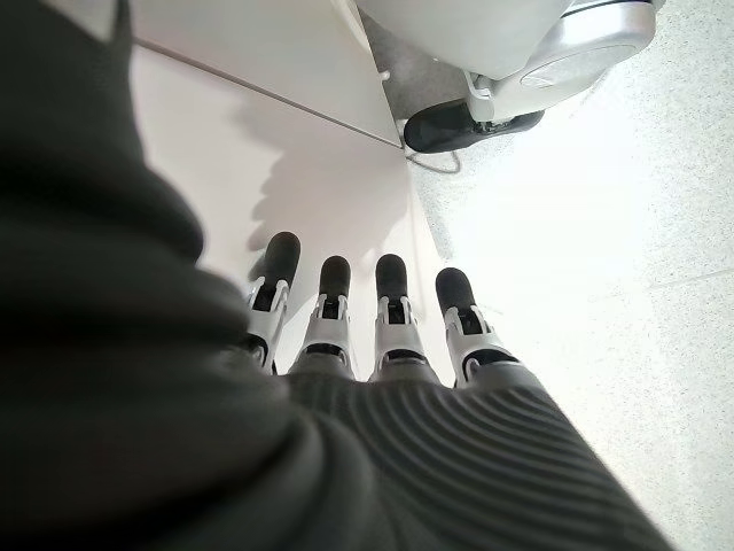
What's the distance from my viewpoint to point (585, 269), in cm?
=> 48.4 centimeters
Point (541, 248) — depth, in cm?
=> 49.8 centimeters
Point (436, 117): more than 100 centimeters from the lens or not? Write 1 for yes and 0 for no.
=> 0
